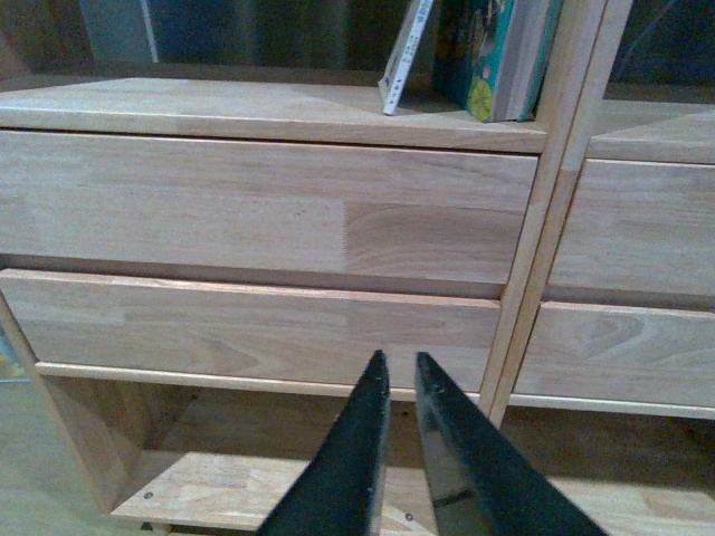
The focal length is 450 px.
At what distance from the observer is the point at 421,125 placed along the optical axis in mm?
372

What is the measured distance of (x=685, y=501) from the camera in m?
0.778

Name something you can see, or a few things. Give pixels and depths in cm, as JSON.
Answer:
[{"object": "drawers", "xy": [263, 337], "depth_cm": 50.4}, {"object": "teal book", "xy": [492, 57], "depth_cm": 37.5}, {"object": "paperback", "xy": [404, 57], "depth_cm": 37.8}]

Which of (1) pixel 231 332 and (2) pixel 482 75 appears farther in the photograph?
(1) pixel 231 332

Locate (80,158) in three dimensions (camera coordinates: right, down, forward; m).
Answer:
(-0.250, -0.106, 0.400)

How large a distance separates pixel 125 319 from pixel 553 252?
0.463 metres

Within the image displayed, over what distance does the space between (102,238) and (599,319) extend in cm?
51.7

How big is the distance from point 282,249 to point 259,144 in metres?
0.103

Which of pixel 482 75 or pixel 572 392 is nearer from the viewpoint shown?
pixel 482 75

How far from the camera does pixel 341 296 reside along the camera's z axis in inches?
18.33

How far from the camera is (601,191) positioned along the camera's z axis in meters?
0.386

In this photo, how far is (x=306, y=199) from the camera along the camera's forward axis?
1.330 feet

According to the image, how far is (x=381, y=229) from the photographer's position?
1.372ft

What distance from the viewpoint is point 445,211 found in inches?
15.94

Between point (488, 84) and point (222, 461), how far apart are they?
77.3 cm

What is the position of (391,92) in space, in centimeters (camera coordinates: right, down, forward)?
(3.0, -15.9, 38.7)

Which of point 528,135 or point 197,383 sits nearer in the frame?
point 528,135

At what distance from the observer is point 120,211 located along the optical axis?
42.7 cm
